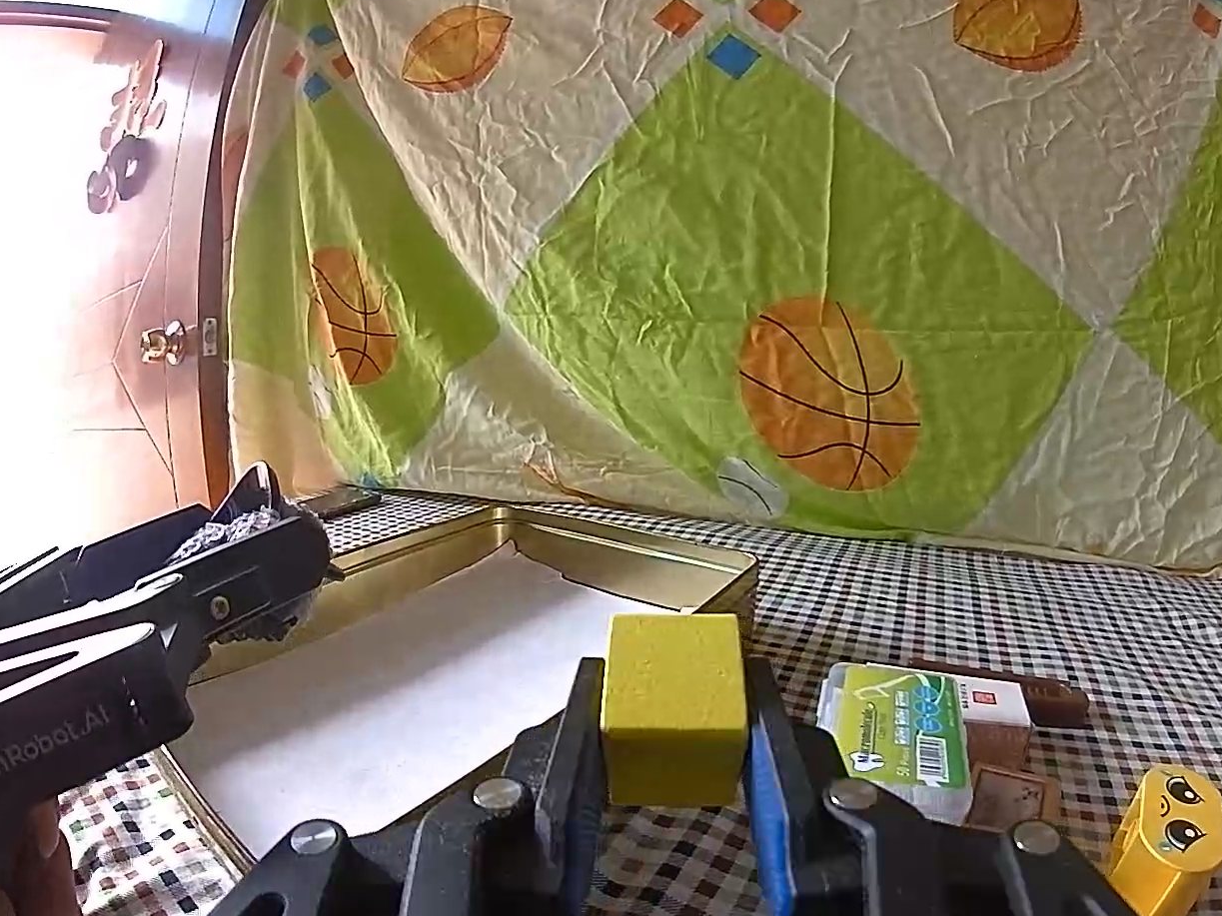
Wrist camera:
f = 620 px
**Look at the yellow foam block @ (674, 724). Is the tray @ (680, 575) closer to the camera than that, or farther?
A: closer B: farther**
B: farther

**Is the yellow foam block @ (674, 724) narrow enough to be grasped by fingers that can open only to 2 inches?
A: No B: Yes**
B: Yes

